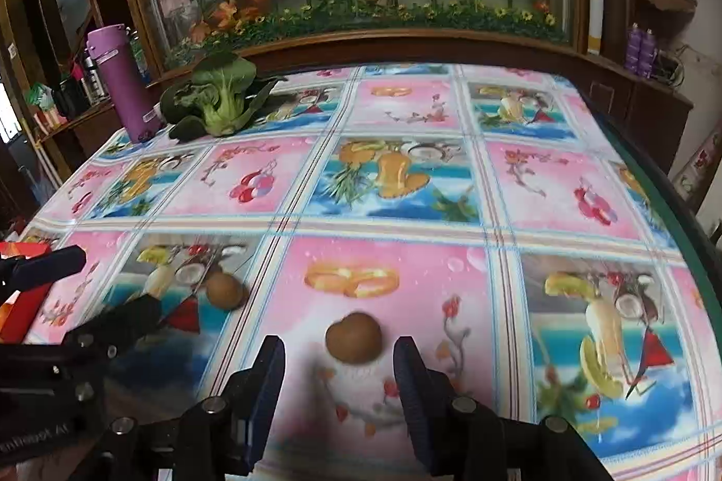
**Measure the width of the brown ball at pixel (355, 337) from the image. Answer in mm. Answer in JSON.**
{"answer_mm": 24}

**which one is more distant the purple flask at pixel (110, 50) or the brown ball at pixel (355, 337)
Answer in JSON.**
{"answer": "purple flask"}

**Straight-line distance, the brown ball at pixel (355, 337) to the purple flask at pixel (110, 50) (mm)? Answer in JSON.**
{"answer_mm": 517}

